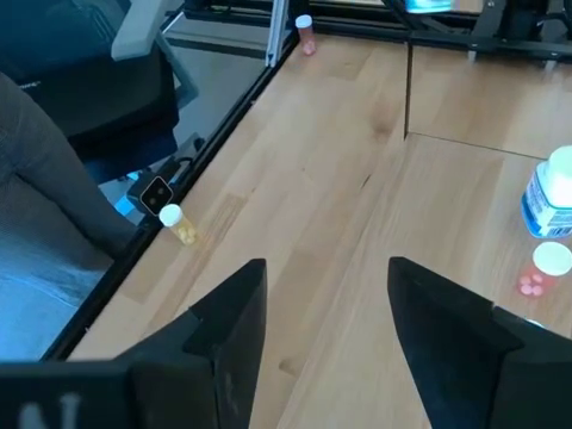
**Question:** Find the left/right offset of the small pink bottle at (551, 266) relative to the tips of the gripper. I need it in centimetres. Answer in JSON. Positive means left.
**Answer:** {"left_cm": -18.8}

**Question:** Say whether the white blue-labelled bottle at (558, 198) is left of the gripper. Answer in JSON.
**Answer:** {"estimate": false}

**Question:** How far forward until the jaws are level with the white blue-labelled bottle at (558, 198) in centimetres? Answer in JSON.
**Answer:** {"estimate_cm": 21.2}

